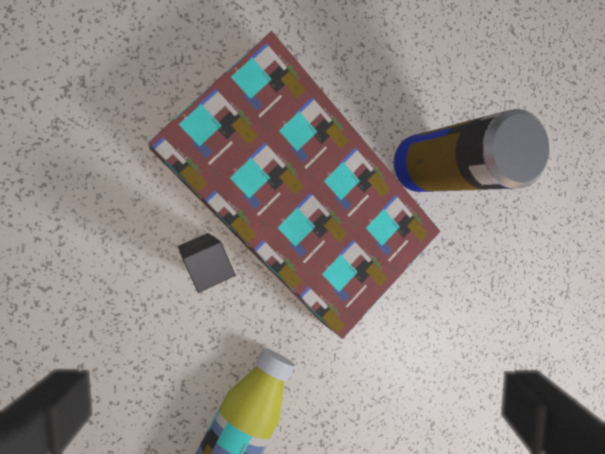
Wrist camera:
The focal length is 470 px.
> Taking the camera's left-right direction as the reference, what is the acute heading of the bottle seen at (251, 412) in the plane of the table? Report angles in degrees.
approx. 61°
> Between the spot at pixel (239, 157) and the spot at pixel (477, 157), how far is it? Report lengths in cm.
approx. 17cm
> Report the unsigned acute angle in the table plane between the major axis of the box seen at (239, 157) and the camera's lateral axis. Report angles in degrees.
approx. 46°
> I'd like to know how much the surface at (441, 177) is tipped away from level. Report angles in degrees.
approx. 90°
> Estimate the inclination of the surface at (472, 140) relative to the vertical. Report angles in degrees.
approx. 0°
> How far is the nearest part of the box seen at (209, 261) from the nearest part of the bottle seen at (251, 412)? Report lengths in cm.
approx. 8cm
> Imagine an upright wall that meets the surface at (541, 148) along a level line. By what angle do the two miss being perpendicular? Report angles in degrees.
approx. 0°
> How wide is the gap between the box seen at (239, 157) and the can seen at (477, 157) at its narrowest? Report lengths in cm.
approx. 2cm
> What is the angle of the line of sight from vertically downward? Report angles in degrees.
approx. 17°
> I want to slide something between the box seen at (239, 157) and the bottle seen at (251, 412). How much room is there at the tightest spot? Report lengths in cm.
approx. 4cm
